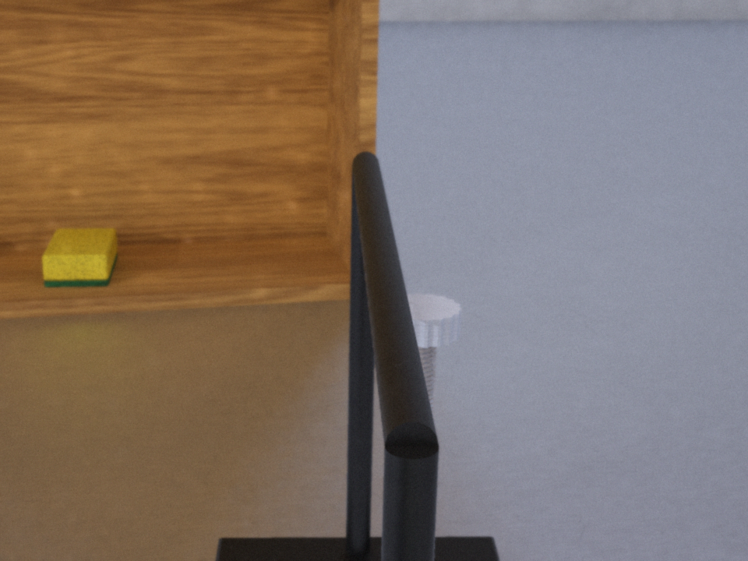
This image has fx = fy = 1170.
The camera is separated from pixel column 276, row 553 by 65.7 cm.
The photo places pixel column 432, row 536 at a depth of 30.2 cm.
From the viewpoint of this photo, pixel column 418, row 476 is 29.3 cm away.
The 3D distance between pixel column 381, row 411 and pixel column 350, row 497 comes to 34.3 cm.
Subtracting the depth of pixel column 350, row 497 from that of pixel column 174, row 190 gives 53.2 cm.
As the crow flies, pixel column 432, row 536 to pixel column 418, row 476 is 2.0 cm.
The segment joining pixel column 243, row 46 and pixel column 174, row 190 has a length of 16.0 cm.
